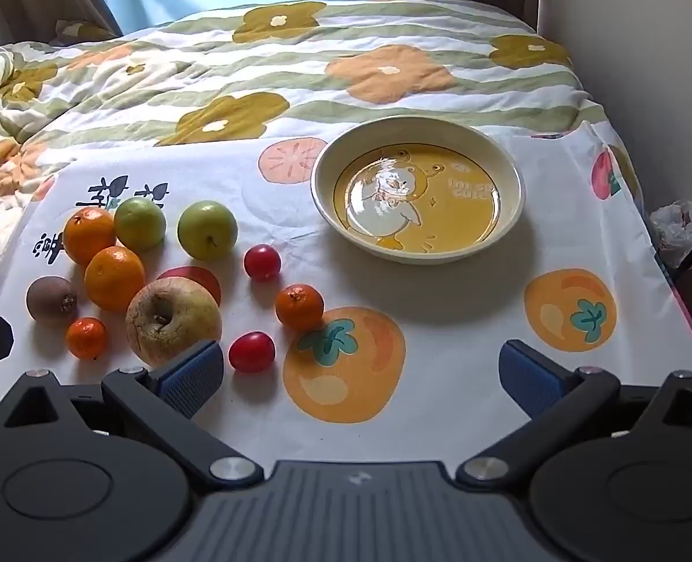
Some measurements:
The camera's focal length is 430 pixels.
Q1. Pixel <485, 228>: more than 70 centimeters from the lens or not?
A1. No.

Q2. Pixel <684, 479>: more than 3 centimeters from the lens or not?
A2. Yes.

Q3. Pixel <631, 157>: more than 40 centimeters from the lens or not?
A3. Yes.

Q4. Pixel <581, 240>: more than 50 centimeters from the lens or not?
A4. No.

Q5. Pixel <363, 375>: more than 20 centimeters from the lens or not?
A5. Yes.

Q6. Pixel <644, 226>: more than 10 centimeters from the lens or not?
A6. Yes.

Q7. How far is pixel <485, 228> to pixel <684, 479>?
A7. Approximately 34.7 centimeters.

